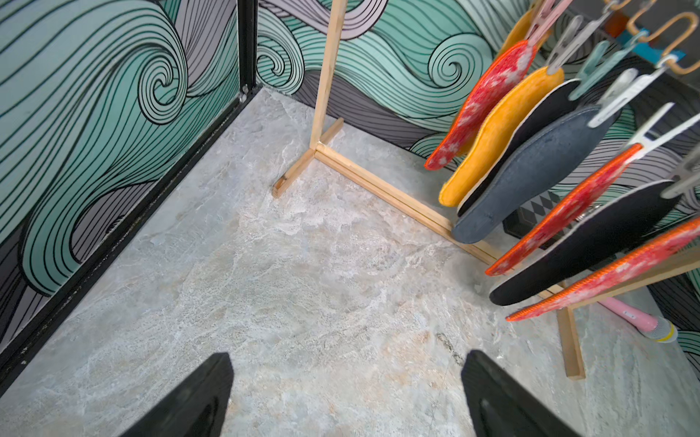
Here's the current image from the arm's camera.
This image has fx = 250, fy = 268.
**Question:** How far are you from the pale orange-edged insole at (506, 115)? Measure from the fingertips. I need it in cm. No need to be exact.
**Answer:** ~38 centimeters

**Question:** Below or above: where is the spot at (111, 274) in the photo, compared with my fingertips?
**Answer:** above

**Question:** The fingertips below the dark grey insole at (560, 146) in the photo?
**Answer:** yes

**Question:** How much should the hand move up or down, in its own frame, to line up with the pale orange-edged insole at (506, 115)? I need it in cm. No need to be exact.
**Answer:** up 6 centimeters

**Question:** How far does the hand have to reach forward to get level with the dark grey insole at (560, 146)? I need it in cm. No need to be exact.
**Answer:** ~25 centimeters

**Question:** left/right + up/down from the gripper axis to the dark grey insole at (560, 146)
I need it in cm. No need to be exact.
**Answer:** right 27 centimeters, up 3 centimeters

